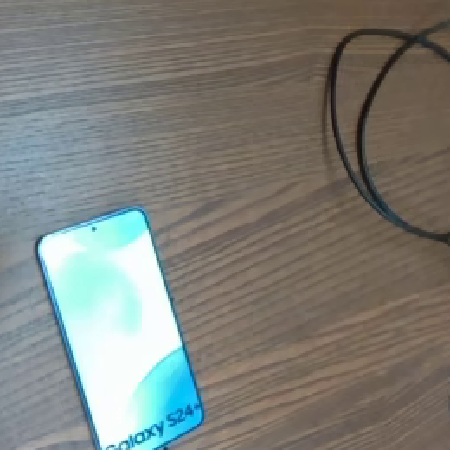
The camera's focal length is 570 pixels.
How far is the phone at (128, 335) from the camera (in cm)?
37.2
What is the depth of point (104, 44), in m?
0.40
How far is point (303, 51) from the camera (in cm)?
47.3
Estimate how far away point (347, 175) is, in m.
0.48
